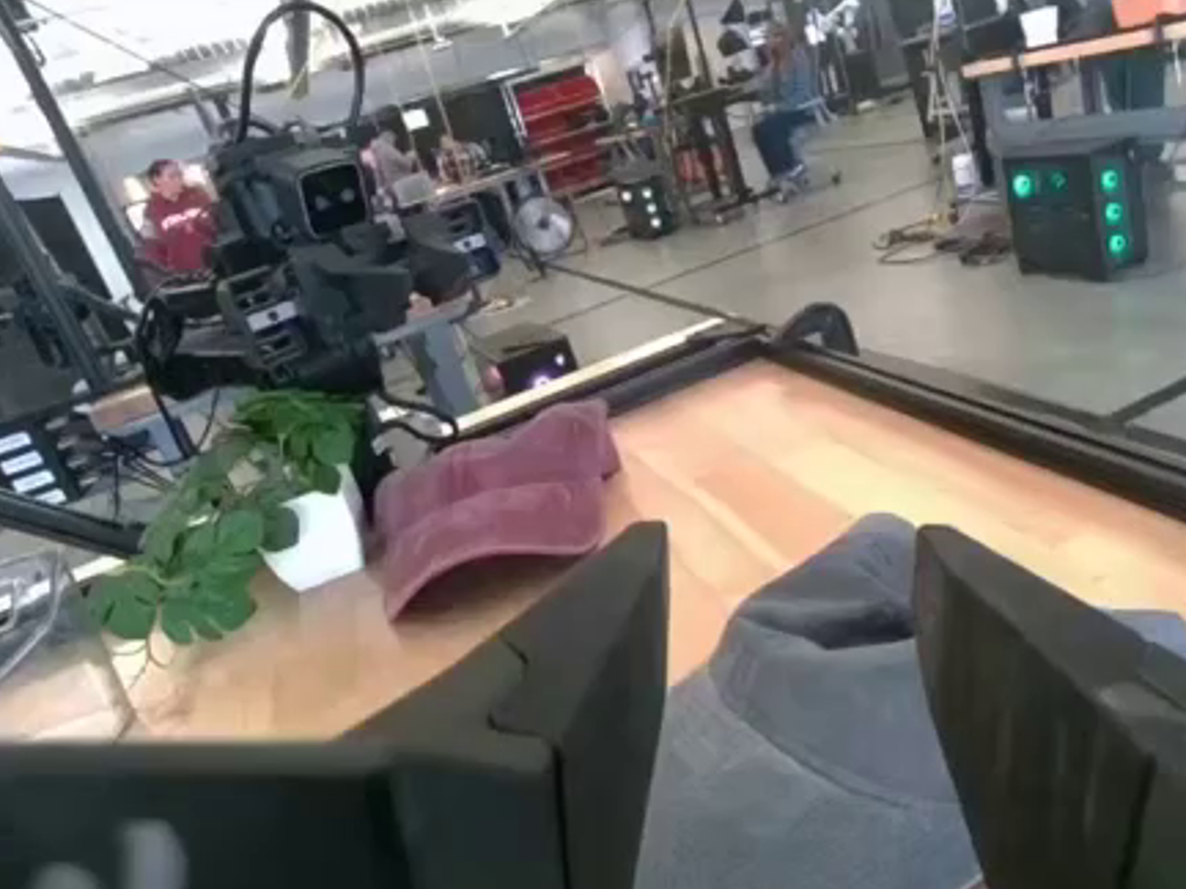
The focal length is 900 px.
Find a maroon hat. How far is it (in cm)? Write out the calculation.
Pixel: (498, 503)
Edges: (380, 544), (619, 462)
Apparent span = √((619 - 380)² + (544 - 462)²) = 253 px
Physical span ≈ 17.5 cm
Distance = focal length · physical span / apparent span = 900 · 17.5 / 253 = 62.3 cm
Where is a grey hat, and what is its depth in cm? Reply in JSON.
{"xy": [841, 695], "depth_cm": 29.7}
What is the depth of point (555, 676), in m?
0.07
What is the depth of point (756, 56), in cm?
509.3
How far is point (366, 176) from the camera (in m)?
0.59
